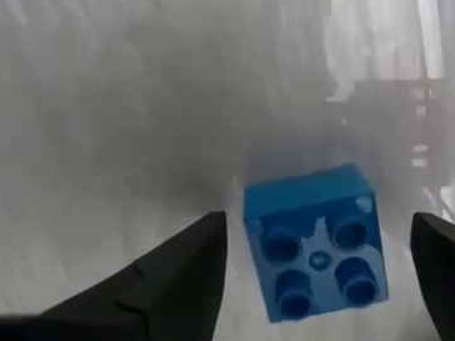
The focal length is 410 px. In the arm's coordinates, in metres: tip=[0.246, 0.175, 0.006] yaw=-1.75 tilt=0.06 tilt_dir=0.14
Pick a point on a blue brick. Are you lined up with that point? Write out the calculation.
Blue brick: at (310, 216)
Going straight down, the gripper lands at: (321, 231)
Gap right in the picture ~ -0.004 m
Gap up in the picture ~ 0.008 m
Picture right, in the arm's axes = (cos(yaw), sin(yaw)) = (cos(-1.75), sin(-1.75)) = (-0.178, -0.984)
Picture up, in the arm's axes = (-sin(yaw), cos(yaw)) = (0.984, -0.178)
Move = gap right * picture right + gap up * picture up = -0.004 * (-0.178, -0.984) + 0.008 * (0.984, -0.178) = (0.009, 0.003) m
New position = tip + move = (0.246, 0.175) + (0.009, 0.003) = (0.255, 0.178) m
Length of the move = sqrt(0.009**2 + 0.003**2) = 0.009 m
Lined up (within 0.02 m)? 0.009 < 0.02, so yes
